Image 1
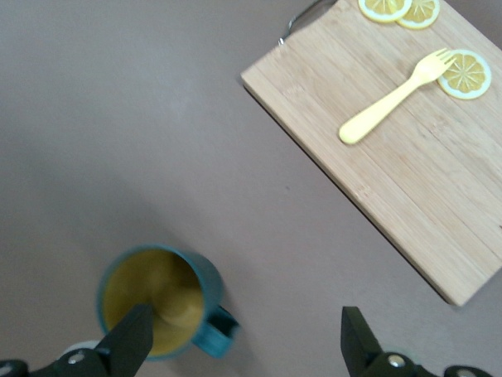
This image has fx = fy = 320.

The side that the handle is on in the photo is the right.
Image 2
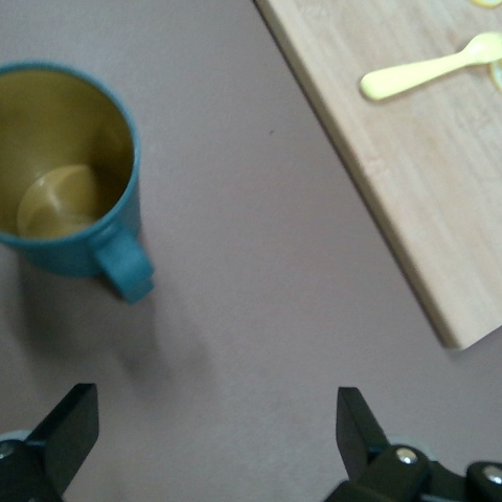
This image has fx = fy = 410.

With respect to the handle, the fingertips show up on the right side of the frame.
